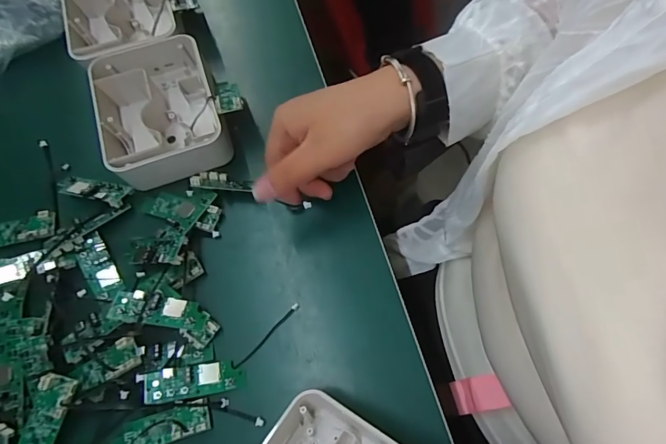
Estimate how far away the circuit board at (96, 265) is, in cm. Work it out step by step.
Edge pixels: (84, 240), (111, 296)
Actual span ≈ 5.3 cm
Span in the image = sqrt((111 - 84)^2 + (296 - 240)^2) = 62 px
Focal length ≈ 410 px
Distance = focal length * actual span / span in the image = 410 * 5.3 / 62 = 35.0 cm
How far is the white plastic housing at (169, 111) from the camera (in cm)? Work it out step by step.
Edge pixels: (132, 46), (177, 181)
Actual span ≈ 12.9 cm
Span in the image = sqrt((177 - 132)^2 + (181 - 46)^2) = 142 px
Distance = focal length * actual span / span in the image = 410 * 12.9 / 142 = 37.2 cm
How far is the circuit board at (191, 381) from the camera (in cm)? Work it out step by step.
Edge pixels: (142, 389), (243, 374)
Actual span ≈ 7.8 cm
Span in the image = sqrt((243 - 142)^2 + (389 - 374)^2) = 102 px
Distance = focal length * actual span / span in the image = 410 * 7.8 / 102 = 31.4 cm
